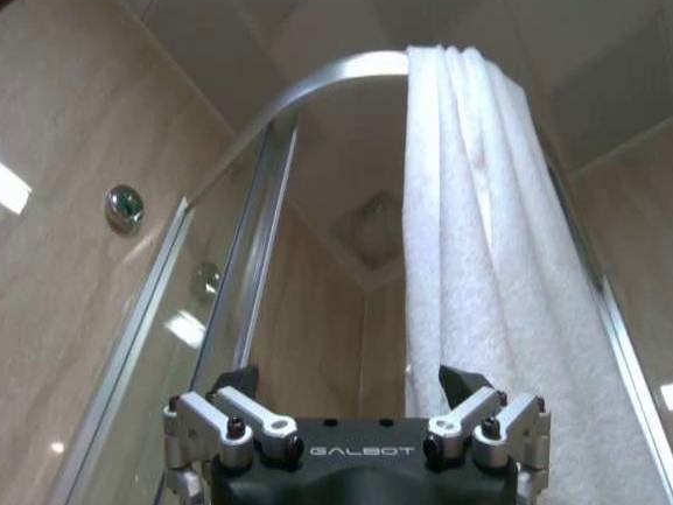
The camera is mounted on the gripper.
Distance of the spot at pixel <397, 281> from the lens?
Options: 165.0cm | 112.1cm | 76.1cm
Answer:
165.0cm
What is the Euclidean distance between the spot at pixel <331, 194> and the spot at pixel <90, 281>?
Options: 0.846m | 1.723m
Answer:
0.846m
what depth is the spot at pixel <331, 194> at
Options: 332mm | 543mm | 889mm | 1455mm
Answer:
1455mm
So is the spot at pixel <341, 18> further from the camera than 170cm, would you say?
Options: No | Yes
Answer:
No
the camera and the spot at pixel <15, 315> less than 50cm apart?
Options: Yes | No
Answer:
No
